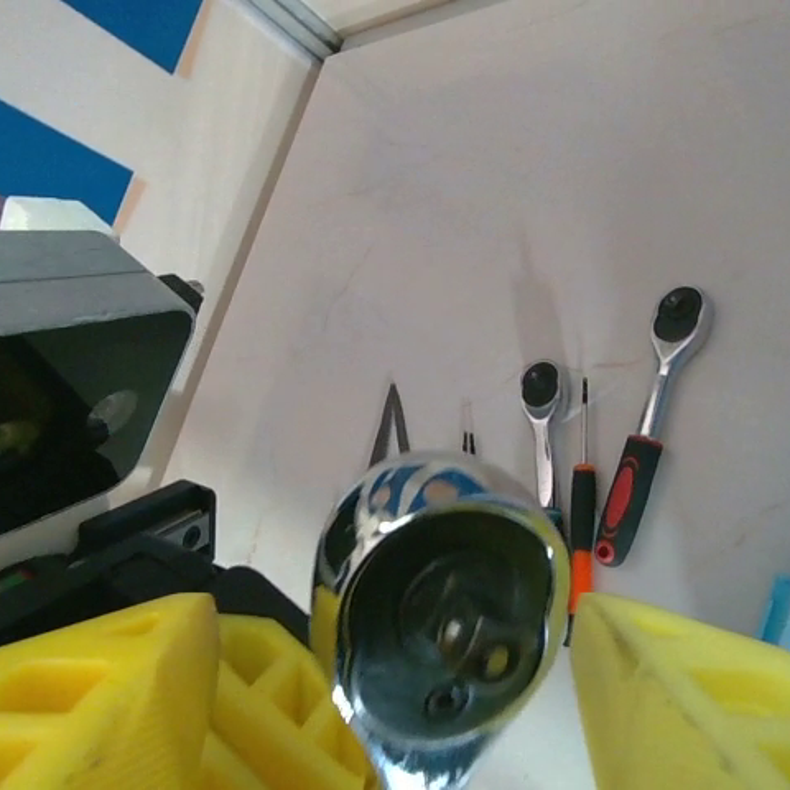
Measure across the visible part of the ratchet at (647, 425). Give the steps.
Physical size ≈ 14.7 cm
Endpoints: (602, 562), (693, 288)
Size in pixels = √((693 - 602)² + (562 - 288)²) = 289 px
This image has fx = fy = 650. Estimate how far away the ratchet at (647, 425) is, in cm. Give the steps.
Depth = focal length · physical size / size in pixels = 650 · 14.7 / 289 = 33.1 cm
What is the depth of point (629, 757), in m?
0.07
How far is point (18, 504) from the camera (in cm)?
10.8
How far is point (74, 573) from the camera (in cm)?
12.5
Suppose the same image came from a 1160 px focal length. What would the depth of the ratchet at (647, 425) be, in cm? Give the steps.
Depth = focal length · physical size / size in pixels = 1160 · 14.7 / 289 = 59.0 cm
